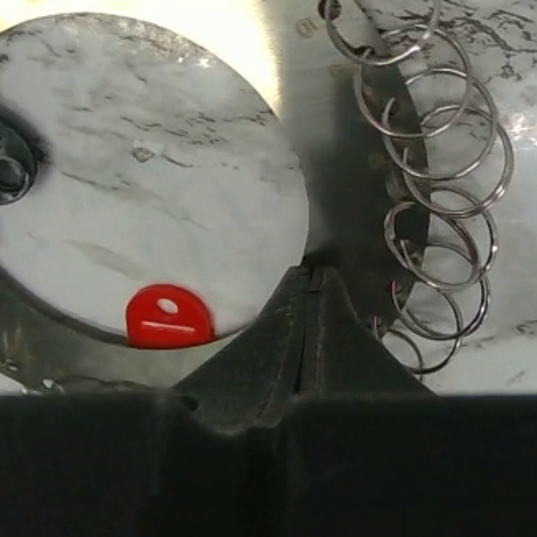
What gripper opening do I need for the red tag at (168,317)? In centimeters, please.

2.3 cm.

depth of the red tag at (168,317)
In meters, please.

0.165 m.

